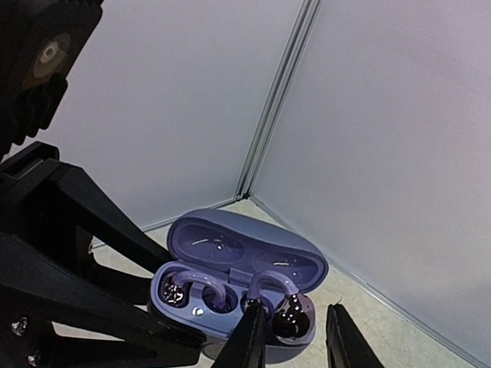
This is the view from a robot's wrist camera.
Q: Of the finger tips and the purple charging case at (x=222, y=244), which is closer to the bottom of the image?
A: The finger tips.
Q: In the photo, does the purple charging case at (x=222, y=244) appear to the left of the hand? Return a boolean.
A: True
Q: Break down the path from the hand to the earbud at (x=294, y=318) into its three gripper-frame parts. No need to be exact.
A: Right 0mm; down 2mm; forward 1mm.
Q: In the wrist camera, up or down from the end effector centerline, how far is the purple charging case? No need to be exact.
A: Up 12mm.
